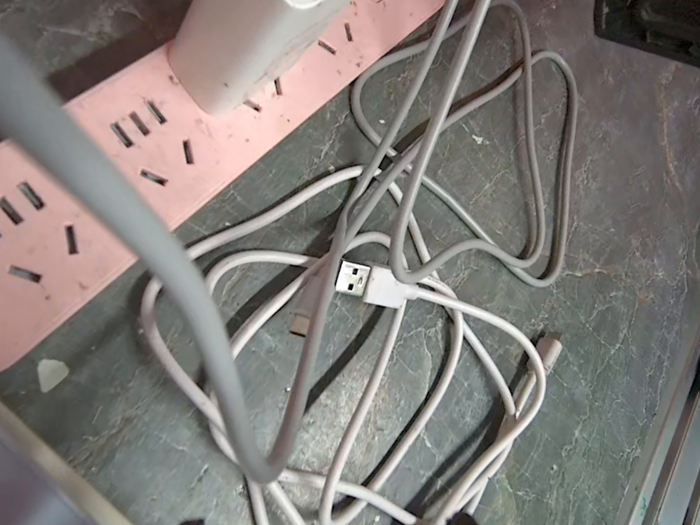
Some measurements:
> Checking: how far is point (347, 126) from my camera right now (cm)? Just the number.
23.1
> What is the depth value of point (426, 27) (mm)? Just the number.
267
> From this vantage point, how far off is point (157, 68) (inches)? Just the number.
6.2
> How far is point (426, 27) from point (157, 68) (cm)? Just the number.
15.8
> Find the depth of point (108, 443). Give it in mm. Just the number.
159
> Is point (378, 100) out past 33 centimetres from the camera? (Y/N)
N
